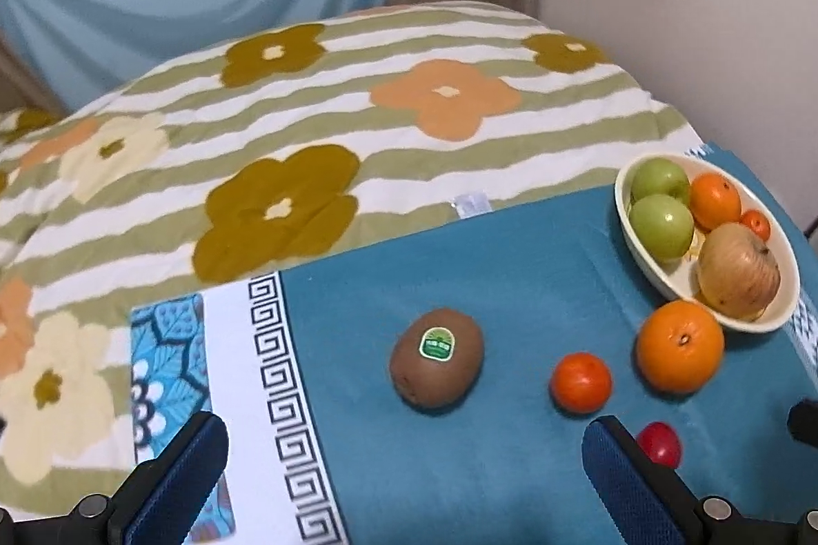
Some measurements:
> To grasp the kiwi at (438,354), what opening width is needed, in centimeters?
6.2 centimeters
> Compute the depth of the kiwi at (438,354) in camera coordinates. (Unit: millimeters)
231 millimeters
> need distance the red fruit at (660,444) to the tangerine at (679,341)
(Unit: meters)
0.063 meters
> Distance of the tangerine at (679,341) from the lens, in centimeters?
21.8 centimeters
